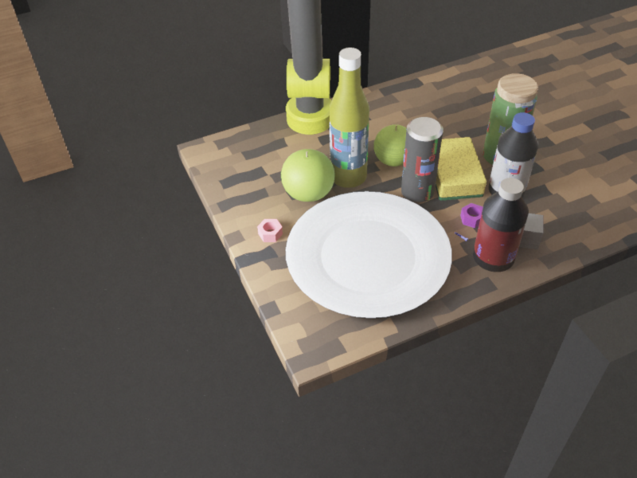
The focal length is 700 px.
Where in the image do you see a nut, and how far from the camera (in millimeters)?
(469,218), 1056 millimeters

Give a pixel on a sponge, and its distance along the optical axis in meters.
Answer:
(459, 170), 1.101 meters

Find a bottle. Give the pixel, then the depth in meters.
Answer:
[501, 227], 0.939 meters

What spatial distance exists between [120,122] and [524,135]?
76.28 inches

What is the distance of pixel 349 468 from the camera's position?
171.0cm

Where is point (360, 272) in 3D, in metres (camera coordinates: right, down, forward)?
(0.060, 0.048, 1.008)

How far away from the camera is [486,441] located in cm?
174.9

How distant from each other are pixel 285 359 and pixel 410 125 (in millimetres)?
384

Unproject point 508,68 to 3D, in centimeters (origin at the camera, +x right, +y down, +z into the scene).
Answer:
(36.3, -32.5, 133.6)

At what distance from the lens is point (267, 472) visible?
1.708 m

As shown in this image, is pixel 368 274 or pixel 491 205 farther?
pixel 368 274

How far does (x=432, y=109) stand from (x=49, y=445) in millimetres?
1271

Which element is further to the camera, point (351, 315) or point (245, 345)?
point (245, 345)

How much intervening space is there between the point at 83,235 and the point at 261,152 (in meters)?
1.250

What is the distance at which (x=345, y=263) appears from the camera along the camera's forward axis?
1020 mm

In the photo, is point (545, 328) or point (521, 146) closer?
point (521, 146)

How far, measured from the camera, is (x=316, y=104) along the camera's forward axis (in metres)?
1.193

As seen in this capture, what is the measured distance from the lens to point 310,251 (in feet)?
3.379

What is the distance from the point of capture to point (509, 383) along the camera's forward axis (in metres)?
1.856

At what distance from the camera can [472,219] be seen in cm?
105.4
